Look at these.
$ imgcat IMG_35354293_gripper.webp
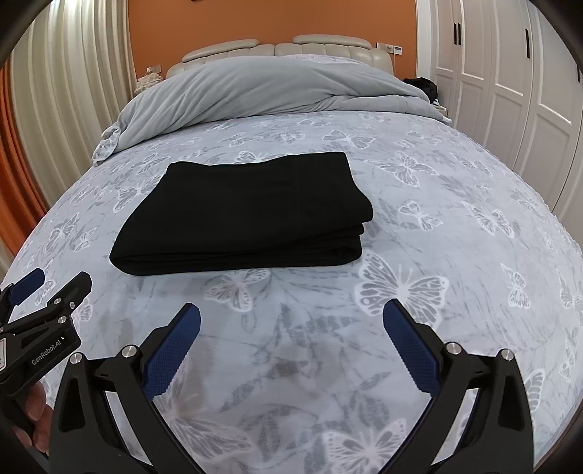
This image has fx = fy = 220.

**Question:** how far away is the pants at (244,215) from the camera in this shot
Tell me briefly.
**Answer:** Around 24.3 cm.

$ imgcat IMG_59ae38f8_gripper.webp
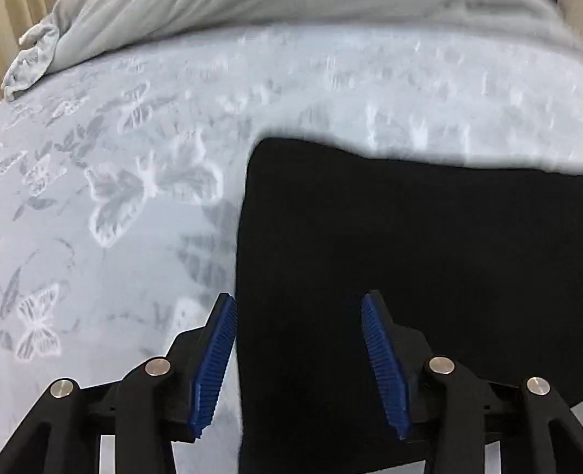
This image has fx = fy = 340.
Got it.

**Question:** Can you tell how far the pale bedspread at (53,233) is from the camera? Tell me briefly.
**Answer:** About 26.7 cm from the camera.

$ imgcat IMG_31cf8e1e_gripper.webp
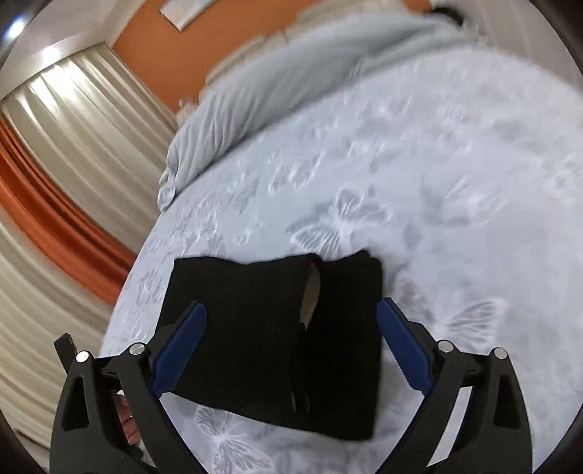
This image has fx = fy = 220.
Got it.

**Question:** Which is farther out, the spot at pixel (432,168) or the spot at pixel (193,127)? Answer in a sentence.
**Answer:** The spot at pixel (193,127) is more distant.

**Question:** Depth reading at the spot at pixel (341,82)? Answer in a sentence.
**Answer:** I'd say 65.4 cm.

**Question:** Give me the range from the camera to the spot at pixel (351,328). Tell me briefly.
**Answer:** Roughly 18.1 cm from the viewpoint.

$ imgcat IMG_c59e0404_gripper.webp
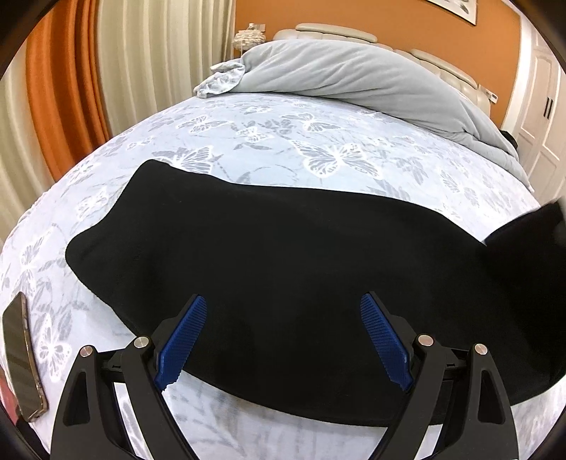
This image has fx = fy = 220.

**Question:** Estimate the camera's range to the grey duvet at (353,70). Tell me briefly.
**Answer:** Roughly 56.2 cm from the viewpoint.

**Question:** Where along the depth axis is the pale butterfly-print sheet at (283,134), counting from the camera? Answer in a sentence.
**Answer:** Its depth is about 40.0 cm.

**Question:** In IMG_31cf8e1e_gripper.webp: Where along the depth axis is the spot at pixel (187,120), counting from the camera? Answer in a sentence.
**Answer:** I'd say 84.1 cm.

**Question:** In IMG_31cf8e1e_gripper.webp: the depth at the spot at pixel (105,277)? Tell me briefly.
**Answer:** Approximately 112.1 cm.

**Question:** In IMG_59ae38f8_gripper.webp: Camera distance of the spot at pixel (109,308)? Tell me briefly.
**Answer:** Approximately 21.9 cm.

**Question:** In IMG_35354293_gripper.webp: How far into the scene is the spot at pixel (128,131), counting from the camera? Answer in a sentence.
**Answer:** The camera is 69.8 cm from the spot at pixel (128,131).

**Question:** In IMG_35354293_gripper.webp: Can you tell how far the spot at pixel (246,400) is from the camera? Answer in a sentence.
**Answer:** The depth is 14.5 cm.

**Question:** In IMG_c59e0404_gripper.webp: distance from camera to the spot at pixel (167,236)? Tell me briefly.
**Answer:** Depth: 17.1 cm.

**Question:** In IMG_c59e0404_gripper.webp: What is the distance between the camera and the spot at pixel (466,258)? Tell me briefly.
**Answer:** Roughly 17.6 cm.

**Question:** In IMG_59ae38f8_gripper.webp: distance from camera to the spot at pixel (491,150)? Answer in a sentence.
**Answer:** The spot at pixel (491,150) sits about 32.2 cm away.

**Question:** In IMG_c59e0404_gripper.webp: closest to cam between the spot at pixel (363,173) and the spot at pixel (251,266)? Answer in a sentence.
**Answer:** The spot at pixel (251,266) is nearer.

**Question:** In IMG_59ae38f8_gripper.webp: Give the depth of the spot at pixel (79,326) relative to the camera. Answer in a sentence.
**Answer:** The depth is 20.8 cm.

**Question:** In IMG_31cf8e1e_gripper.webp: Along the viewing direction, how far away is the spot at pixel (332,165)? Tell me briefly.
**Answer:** Around 37.9 cm.

